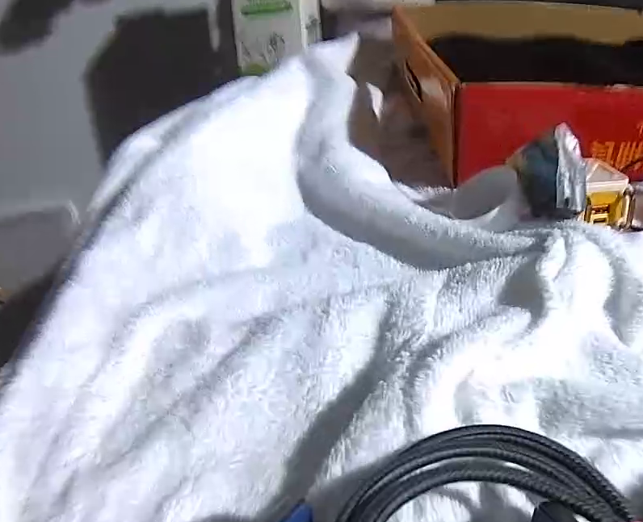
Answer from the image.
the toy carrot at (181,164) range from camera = Not found
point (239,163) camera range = 0.36 meters
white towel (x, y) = (268,307)
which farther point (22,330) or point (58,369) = Point (22,330)
